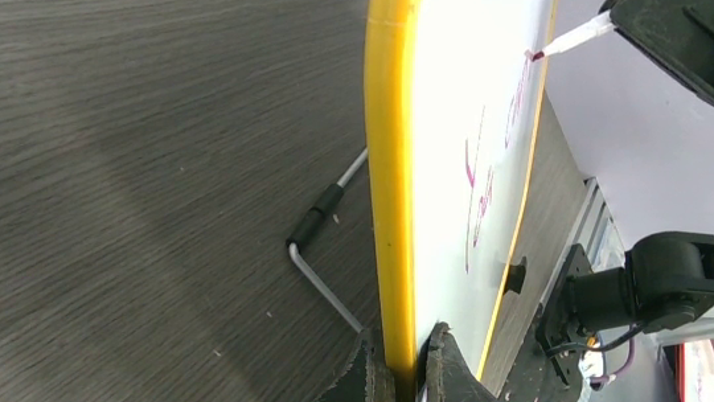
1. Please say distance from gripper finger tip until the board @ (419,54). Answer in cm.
Approximately 8.8 centimeters.
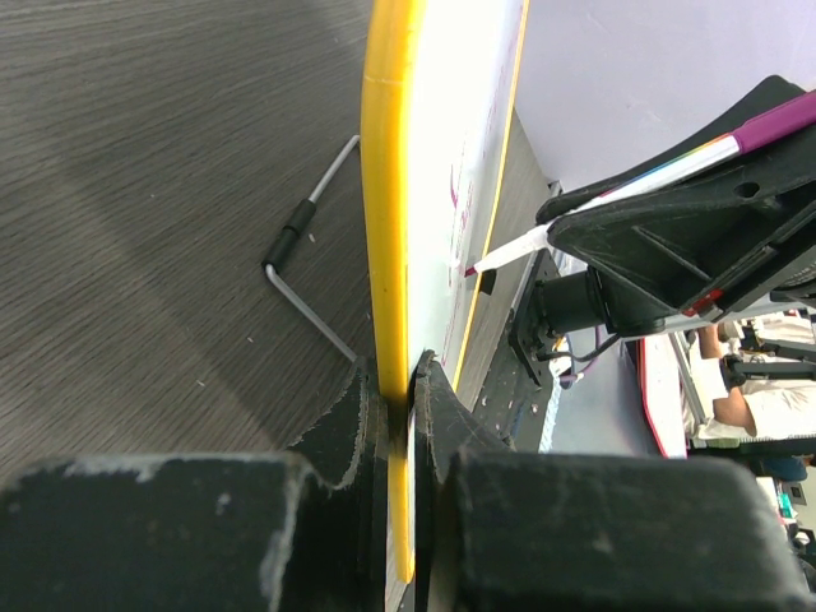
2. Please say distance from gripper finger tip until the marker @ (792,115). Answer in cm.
Approximately 19.2 centimeters.
